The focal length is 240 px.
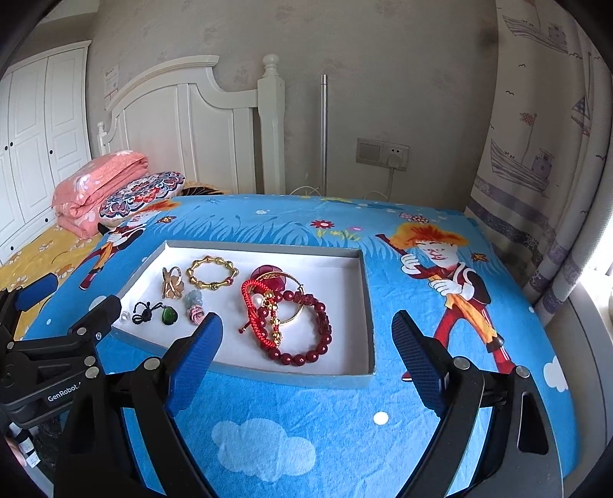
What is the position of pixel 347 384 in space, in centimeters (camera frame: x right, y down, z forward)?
(3.2, 10.7, 16.9)

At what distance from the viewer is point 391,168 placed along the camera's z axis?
2.363 ft

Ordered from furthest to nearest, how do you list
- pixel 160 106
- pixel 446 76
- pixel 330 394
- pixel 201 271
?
1. pixel 160 106
2. pixel 446 76
3. pixel 201 271
4. pixel 330 394

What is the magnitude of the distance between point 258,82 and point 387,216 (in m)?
0.622

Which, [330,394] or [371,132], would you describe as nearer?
[330,394]

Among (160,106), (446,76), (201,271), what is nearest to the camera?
(201,271)

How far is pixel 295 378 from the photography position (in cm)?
16.4

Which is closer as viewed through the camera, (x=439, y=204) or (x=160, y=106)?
(x=439, y=204)

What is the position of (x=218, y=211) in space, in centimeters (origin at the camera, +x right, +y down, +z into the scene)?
(-18.3, -8.6, 45.7)

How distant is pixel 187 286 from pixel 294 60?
0.794 m

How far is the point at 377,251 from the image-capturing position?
35.0cm

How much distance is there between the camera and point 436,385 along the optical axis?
62mm

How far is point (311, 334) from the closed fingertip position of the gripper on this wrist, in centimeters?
10.5

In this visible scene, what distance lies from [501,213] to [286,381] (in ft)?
1.720

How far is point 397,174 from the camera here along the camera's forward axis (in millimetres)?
729

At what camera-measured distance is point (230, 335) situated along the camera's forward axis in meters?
0.222

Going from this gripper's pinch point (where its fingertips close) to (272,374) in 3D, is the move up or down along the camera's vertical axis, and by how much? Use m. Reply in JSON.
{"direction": "down", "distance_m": 0.057}

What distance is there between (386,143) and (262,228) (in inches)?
21.28

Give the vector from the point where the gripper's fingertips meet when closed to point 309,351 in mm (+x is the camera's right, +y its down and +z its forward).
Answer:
(0, 52, 70)

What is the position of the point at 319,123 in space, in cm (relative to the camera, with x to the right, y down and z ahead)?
(3.9, -44.4, 72.4)

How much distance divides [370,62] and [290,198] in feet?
1.783

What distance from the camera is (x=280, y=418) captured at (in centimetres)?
15.6

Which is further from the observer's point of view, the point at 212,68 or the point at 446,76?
the point at 212,68

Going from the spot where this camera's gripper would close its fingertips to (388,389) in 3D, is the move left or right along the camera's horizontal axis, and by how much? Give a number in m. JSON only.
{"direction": "right", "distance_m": 0.069}

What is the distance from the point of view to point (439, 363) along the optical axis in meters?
0.068

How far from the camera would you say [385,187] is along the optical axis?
766 mm

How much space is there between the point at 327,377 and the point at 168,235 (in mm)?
379
